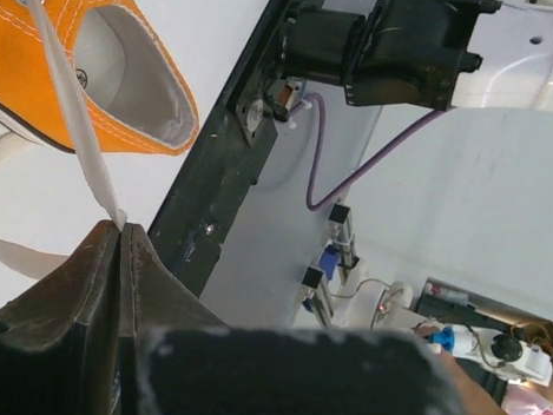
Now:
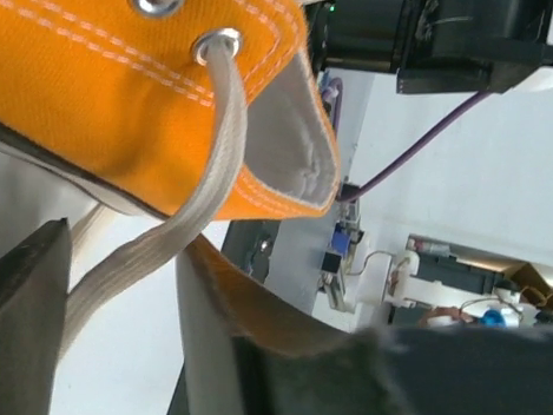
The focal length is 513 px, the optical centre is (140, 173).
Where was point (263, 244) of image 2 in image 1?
[209, 227]
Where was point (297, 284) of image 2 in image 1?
[267, 287]
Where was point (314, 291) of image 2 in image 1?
[292, 303]
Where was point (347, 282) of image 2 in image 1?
[335, 303]
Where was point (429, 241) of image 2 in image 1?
[448, 287]
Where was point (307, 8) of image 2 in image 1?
[269, 19]
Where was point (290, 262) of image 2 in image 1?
[254, 260]
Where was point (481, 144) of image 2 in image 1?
[513, 194]
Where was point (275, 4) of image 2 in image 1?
out of view
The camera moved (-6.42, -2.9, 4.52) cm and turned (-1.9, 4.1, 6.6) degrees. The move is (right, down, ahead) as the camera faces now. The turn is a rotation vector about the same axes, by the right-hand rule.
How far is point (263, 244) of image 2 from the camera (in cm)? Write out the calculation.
Same point in image 1: (209, 227)
Lens distortion: small
Without the rotation = (209, 227) rotated by (1.9, -4.1, -6.6) degrees = (177, 203)
Shift in x = 177 - 263 = -86 px
Pixels from centre = 177 - 140 = 37 px
Depth = (focal length * move right - pixels from centre * move ahead) / shift = (513 * (-6.42) - 37 * 4.52) / (-86) = (-3293.46 - 167.24) / (-86) = -3460.7 / (-86) = 40.2 cm
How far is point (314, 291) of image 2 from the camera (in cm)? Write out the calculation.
Same point in image 1: (292, 303)
Lens distortion: small
Without the rotation = (292, 303) rotated by (1.9, -4.1, -6.6) degrees = (264, 267)
Shift in x = 264 - 314 = -50 px
Pixels from centre = 264 - 140 = 124 px
Depth = (focal length * move right - pixels from centre * move ahead) / shift = (513 * (-6.42) - 124 * 4.52) / (-50) = (-3293.46 - 560.48) / (-50) = -3853.94 / (-50) = 77.1 cm
